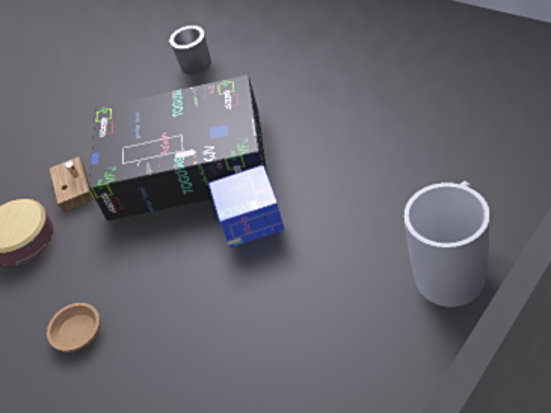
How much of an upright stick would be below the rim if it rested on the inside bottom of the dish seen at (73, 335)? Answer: 1.1 centimeters
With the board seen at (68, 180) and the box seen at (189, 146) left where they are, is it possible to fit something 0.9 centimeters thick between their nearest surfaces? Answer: Yes
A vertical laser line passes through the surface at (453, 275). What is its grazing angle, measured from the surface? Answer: 2 degrees
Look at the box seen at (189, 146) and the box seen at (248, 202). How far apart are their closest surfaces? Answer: 0.9 centimeters
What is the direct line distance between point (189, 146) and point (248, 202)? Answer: 11.5 centimeters
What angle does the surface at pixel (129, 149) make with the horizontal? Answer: 0 degrees
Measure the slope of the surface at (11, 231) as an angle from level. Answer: 0 degrees
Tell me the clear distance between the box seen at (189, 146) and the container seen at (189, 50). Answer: 10.6 centimeters
